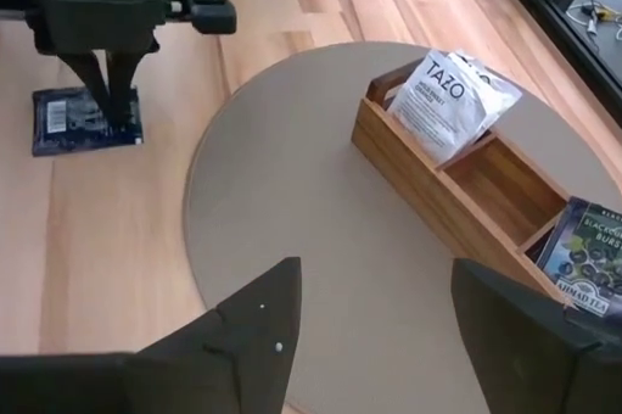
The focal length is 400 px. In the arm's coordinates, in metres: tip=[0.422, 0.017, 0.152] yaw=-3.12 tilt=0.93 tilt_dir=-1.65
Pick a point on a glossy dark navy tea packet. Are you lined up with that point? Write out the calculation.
Glossy dark navy tea packet: at (73, 130)
Going straight down, the gripper lands at: (327, 376)
Error right in the image: about -0.204 m
Error up in the image: about 0.170 m
Image right, in the arm's axes = (cos(yaw), sin(yaw)) = (cos(-3.12), sin(-3.12)) = (-1.000, -0.022)
Image up, in the arm's axes = (-sin(yaw), cos(yaw)) = (0.022, -1.000)
Move = error right * image right + error up * image up = -0.204 * (-1.000, -0.022) + 0.170 * (0.022, -1.000) = (0.208, -0.166) m
Target = tip + move = (0.422, 0.017) + (0.208, -0.166) = (0.630, -0.149) m
Length of the move = sqrt(0.208^2 + (-0.166)^2) = 0.266 m
Lined up (within 0.02 m)? 0.266 >= 0.02, so no
